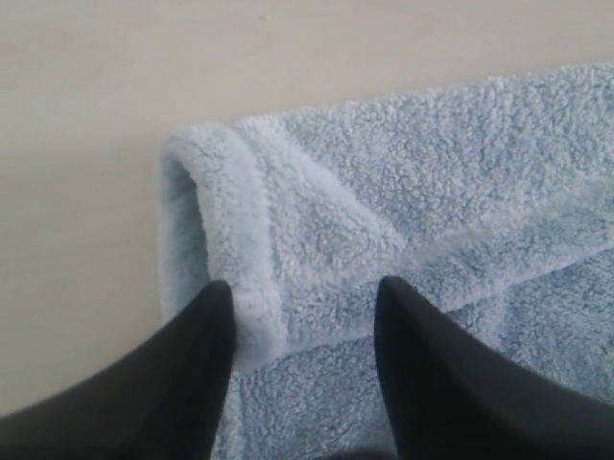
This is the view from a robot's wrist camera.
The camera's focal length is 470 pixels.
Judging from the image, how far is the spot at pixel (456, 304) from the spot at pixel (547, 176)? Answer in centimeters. ~6.0 centimeters
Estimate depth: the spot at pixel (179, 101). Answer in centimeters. ~18.3 centimeters
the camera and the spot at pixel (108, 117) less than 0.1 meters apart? no
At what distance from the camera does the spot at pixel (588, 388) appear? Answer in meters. ~0.152 meters
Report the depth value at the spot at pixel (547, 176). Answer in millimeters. ~170 millimeters
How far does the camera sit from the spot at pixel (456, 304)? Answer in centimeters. ~15.0 centimeters
